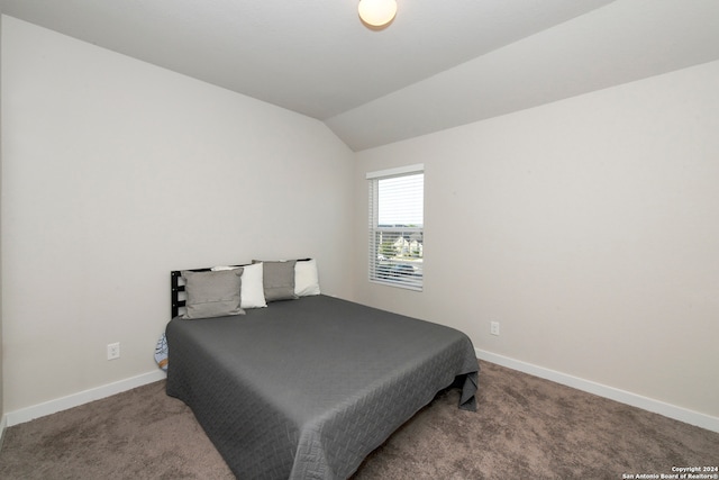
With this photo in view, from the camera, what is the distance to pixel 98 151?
84.4 inches

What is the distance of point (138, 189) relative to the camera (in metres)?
2.32

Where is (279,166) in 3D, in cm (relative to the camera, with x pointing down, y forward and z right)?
(-81, 325, -89)

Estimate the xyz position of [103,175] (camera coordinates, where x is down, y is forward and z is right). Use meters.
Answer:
(-0.47, 2.17, -1.89)

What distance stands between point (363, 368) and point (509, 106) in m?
2.50

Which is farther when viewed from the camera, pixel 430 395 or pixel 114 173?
pixel 114 173

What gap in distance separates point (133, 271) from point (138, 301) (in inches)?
9.8

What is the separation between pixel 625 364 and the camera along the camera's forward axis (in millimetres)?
2160

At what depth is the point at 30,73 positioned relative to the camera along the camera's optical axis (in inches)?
75.1

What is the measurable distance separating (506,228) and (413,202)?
1083 millimetres

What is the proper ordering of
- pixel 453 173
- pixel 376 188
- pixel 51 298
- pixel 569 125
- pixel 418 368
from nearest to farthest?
1. pixel 418 368
2. pixel 51 298
3. pixel 569 125
4. pixel 453 173
5. pixel 376 188

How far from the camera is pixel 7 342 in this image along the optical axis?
1846mm

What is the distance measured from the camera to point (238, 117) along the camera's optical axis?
2.90 metres

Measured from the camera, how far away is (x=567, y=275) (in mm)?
2395

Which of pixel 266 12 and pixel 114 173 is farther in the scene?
pixel 114 173

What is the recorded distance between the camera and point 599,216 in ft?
7.36

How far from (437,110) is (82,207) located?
3.04 metres

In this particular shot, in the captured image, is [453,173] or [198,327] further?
[453,173]

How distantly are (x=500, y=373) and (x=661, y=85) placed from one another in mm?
2439

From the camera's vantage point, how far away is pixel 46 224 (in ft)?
6.43

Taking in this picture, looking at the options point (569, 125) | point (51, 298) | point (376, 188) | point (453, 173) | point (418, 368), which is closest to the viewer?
point (418, 368)

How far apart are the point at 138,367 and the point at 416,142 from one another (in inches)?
133

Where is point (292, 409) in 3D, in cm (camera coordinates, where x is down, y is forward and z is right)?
(70, 121, -28)
